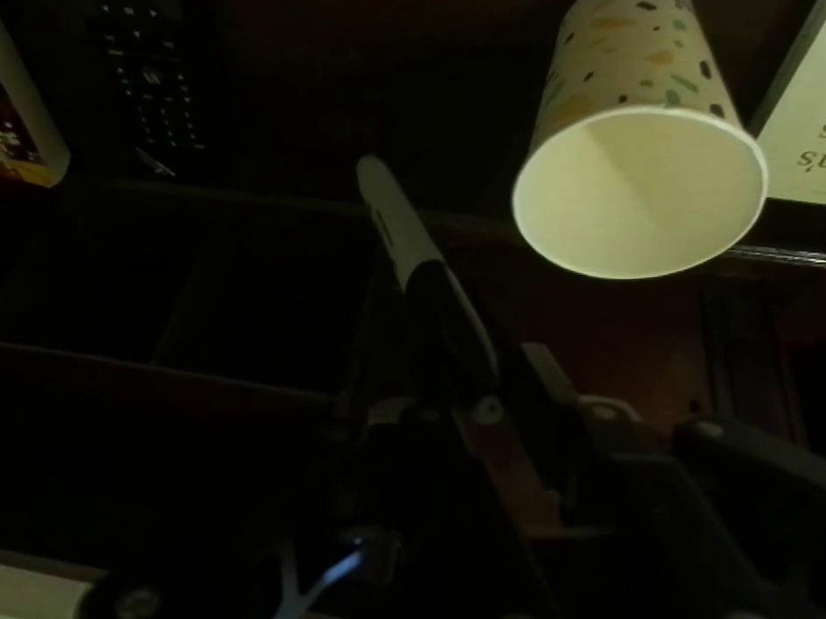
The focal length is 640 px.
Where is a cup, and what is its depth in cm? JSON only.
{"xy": [641, 183], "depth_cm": 27.1}
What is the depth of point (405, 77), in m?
0.344
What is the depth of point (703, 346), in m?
0.369
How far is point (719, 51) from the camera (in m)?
0.298
